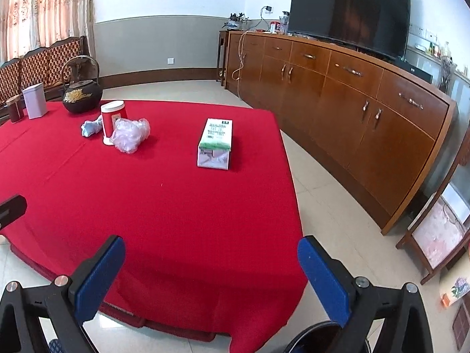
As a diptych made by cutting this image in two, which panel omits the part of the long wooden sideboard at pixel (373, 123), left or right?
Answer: left
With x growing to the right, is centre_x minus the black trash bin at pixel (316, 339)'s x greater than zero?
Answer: no
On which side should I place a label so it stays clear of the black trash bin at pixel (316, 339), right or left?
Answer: left
